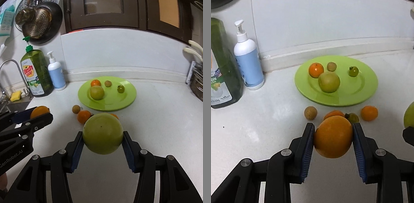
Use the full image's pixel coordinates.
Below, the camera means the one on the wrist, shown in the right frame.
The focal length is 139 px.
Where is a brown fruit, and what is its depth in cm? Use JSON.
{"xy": [310, 113], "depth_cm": 27.0}
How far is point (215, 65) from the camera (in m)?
0.22
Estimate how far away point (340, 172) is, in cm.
20.2
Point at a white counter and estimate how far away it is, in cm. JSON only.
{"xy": [413, 78], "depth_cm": 42.5}
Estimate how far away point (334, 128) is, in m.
0.10
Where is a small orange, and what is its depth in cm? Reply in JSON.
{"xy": [369, 113], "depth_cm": 27.2}
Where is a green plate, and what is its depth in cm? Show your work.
Pixel: (366, 91)
Edges: (294, 80), (378, 80)
Size in pixels = 378 - 294 = 84 px
Physical size ≈ 22.2 cm
Distance = focal length · physical size / size in pixels = 139 · 22.2 / 84 = 36.7 cm
